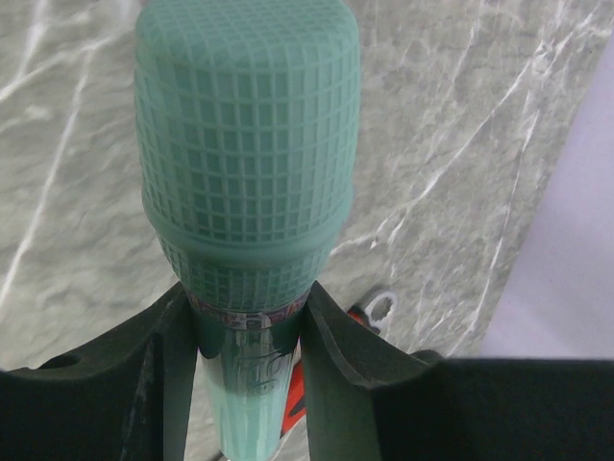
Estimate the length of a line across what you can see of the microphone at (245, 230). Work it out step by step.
True size ≈ 4.0 cm
Endpoints: (157, 230), (338, 230)
Size in the image = 338 − 157 = 181 px
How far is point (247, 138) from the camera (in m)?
0.071
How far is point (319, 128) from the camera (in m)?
0.074
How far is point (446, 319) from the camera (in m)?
0.377
